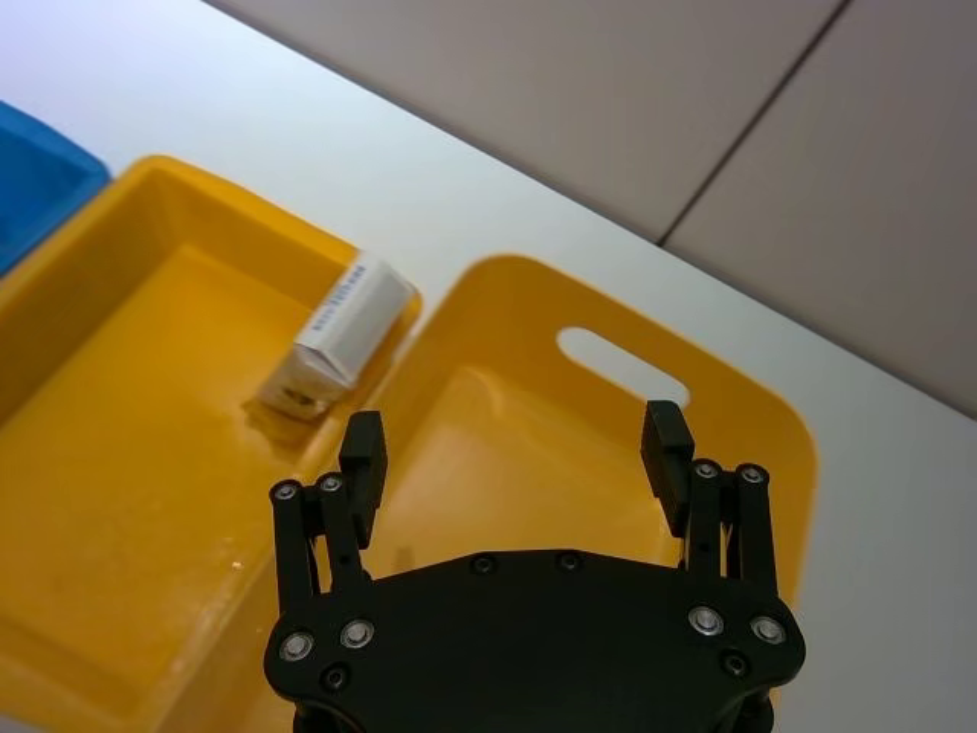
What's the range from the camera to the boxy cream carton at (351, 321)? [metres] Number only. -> 0.273
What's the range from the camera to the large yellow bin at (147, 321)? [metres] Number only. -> 0.357
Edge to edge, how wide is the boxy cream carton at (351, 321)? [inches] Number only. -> 1.3
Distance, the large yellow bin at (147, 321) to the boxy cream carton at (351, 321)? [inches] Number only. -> 6.5
